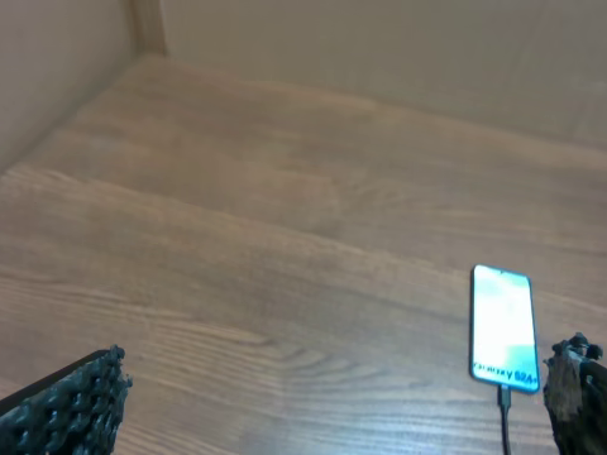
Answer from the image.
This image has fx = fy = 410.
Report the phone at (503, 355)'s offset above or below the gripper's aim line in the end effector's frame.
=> Down by 269 millimetres
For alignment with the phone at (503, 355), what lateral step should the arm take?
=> Right by 212 millimetres
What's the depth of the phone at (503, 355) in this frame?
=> ~474 millimetres
